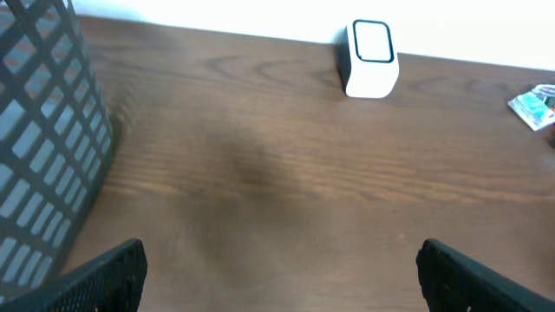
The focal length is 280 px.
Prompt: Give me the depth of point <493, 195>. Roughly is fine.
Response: It's about 448 mm away.

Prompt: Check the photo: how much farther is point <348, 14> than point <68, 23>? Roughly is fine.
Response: That's about 324 mm.

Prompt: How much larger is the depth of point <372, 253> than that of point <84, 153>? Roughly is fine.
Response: Point <372, 253> sits 84 mm further back.

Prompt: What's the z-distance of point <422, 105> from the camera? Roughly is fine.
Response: Roughly 535 mm.

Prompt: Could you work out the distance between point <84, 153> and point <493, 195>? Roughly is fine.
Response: Roughly 571 mm.

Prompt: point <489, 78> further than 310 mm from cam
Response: yes

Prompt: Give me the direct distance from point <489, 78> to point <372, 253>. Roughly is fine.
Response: ~519 mm

